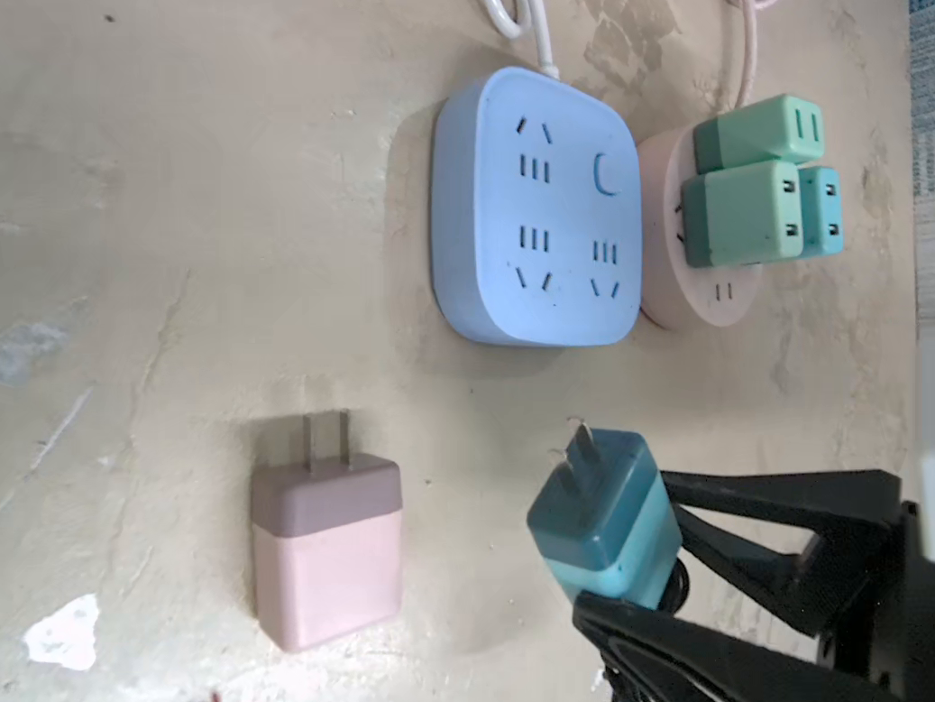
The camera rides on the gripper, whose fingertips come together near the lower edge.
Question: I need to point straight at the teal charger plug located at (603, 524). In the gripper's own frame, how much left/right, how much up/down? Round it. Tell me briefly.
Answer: Move the gripper 0.04 m right and 0.03 m down.

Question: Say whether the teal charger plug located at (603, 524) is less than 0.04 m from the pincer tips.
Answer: no

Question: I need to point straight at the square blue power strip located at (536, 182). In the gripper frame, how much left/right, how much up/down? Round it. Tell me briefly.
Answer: You'd move 0.03 m right and 0.03 m up.

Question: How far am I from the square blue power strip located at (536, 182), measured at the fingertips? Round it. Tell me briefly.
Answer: 0.17 m.

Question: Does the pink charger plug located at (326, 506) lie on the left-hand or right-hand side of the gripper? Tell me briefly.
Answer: It's left for the pink charger plug located at (326, 506).

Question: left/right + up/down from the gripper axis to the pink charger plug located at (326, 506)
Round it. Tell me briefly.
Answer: Go 0.04 m left and 0.03 m down.

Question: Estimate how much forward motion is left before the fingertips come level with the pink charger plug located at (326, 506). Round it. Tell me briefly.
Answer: The pink charger plug located at (326, 506): 0.07 m.

